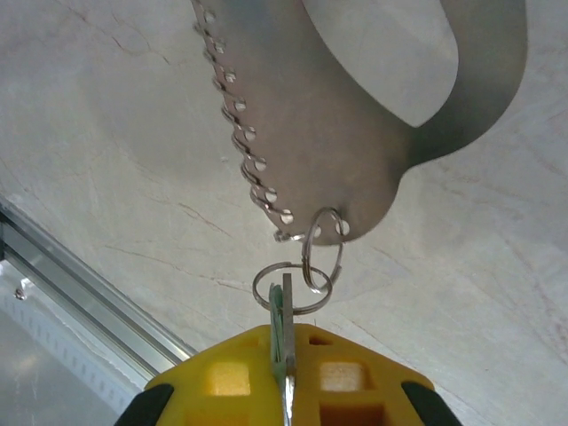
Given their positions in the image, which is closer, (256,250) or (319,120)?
(319,120)

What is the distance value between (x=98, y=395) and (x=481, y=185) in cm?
33.7

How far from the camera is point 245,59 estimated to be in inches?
5.17

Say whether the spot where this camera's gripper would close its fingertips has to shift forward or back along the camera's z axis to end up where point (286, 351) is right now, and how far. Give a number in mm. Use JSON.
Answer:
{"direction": "back", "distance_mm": 22}

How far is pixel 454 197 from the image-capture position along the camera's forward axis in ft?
0.389

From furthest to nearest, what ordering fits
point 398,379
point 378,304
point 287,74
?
point 378,304
point 287,74
point 398,379

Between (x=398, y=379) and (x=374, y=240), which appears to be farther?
(x=374, y=240)

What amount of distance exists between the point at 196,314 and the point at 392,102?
15.5cm

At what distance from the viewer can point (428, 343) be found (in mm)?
143

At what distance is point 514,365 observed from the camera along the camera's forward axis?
5.14 inches

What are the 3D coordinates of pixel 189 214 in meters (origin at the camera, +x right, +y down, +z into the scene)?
(-0.046, 0.000, 0.176)

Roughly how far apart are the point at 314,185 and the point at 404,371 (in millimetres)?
82

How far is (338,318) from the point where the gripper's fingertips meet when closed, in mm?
72

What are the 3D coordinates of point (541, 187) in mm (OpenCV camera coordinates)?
(81, -8, 107)

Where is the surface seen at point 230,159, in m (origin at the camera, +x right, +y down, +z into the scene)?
(-0.022, -0.024, 0.153)

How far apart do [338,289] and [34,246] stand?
237mm

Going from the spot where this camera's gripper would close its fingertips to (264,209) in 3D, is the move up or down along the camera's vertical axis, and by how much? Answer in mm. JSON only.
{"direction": "up", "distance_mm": 37}

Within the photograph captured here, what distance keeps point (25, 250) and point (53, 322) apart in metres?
0.065

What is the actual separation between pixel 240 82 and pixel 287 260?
0.079 m

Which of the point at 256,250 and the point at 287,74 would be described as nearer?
the point at 287,74

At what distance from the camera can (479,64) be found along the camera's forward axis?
10.2cm

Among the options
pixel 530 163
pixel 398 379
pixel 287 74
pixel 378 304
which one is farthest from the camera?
pixel 378 304

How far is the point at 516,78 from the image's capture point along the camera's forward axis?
0.100 meters

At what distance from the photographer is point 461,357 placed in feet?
0.456

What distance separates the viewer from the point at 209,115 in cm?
14.9

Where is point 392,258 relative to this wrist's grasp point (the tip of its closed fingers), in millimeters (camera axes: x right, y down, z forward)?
(43, -18, 44)

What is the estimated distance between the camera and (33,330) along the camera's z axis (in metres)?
0.311
